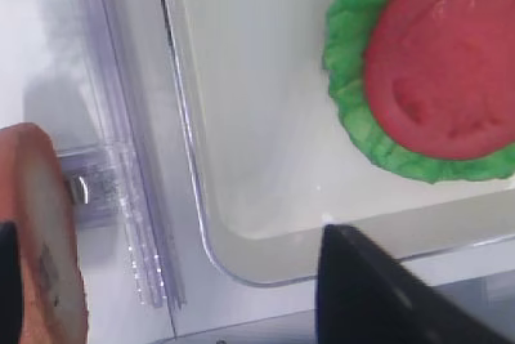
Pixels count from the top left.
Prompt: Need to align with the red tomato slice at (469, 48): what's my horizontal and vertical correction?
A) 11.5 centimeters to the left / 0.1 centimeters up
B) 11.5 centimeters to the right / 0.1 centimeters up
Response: B) 11.5 centimeters to the right / 0.1 centimeters up

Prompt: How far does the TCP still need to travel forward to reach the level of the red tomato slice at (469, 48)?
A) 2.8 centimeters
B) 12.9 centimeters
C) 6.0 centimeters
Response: B) 12.9 centimeters

